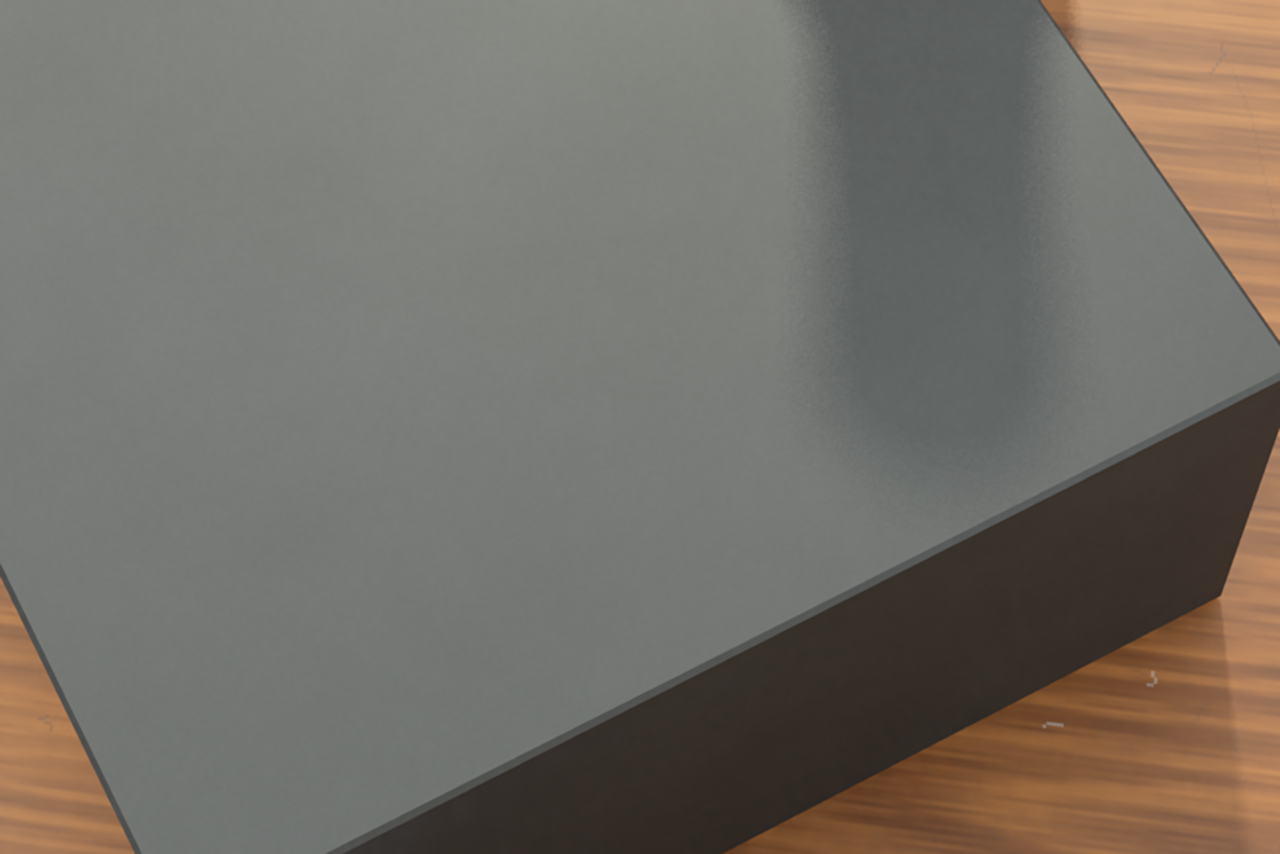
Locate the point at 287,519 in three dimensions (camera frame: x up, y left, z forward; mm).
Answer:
(-12, 48, 444)

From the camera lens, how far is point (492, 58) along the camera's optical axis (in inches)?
18.72

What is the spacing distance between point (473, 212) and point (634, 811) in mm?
88

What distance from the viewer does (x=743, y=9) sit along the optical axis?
478 millimetres

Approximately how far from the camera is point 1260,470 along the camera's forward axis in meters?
0.480

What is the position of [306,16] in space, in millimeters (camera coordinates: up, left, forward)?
(60, 49, 479)

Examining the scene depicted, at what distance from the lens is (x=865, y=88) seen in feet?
1.549

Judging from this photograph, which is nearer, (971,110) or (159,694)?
(159,694)

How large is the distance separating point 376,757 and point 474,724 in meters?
0.013

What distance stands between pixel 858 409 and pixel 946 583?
2.7 cm

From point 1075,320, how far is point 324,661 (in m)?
0.114

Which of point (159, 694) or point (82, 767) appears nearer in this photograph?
point (159, 694)

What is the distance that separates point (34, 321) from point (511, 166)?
0.231 feet

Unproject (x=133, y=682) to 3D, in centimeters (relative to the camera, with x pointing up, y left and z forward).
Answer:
(-3.4, 6.7, 43.4)

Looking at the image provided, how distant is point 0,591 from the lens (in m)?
0.528

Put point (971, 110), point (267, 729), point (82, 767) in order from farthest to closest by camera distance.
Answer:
1. point (82, 767)
2. point (971, 110)
3. point (267, 729)

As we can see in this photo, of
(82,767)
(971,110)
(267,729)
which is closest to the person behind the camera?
(267,729)

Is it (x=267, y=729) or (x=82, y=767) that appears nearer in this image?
(x=267, y=729)

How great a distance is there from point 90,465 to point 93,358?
16mm

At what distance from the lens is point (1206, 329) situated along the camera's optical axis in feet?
1.489

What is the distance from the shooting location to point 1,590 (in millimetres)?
528

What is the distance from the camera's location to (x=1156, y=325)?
1.490ft

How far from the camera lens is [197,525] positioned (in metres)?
0.444
